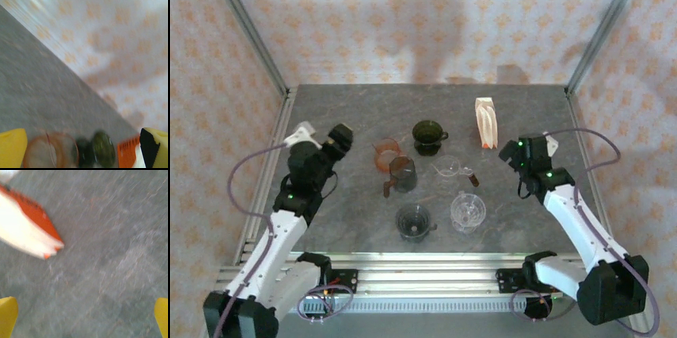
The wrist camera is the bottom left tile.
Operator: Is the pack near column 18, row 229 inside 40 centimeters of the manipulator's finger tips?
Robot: Yes.
